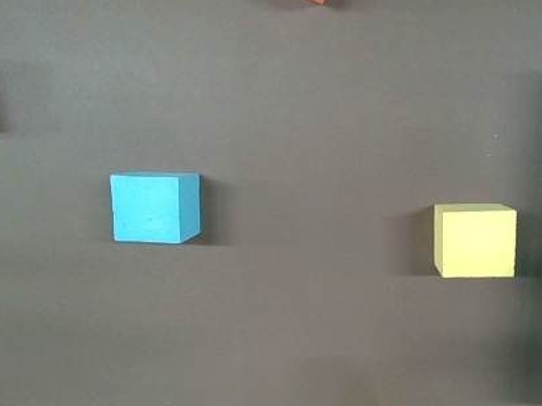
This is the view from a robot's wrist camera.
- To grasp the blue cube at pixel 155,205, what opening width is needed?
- About 7.7 centimeters
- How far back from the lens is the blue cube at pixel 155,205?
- About 45.3 centimeters
